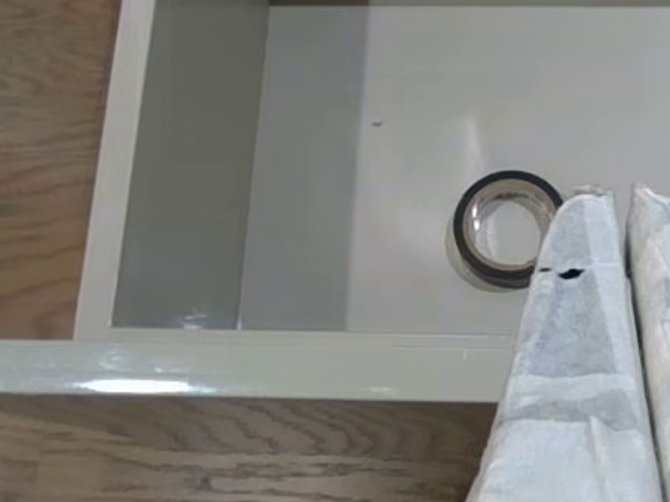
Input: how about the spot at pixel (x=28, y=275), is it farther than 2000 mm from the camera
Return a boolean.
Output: False
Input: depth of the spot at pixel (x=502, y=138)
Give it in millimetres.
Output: 578 mm.
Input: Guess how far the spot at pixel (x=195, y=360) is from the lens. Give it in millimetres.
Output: 347 mm.
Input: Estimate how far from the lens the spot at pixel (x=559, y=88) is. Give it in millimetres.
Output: 579 mm.
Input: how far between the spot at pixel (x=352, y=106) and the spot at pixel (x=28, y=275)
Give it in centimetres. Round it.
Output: 59 cm.
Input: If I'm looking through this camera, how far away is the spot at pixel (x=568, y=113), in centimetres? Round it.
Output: 57 cm.
